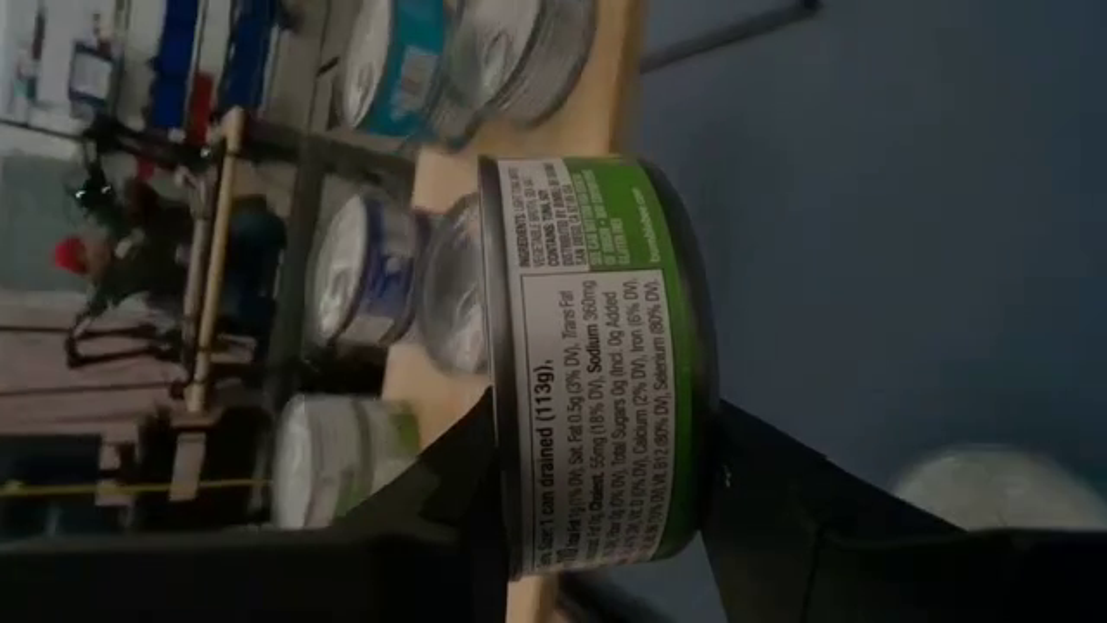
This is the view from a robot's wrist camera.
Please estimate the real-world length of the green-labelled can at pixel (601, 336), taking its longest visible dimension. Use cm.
about 7.0 cm
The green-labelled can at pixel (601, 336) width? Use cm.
about 3.5 cm
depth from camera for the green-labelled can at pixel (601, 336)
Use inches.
about 3.3 in
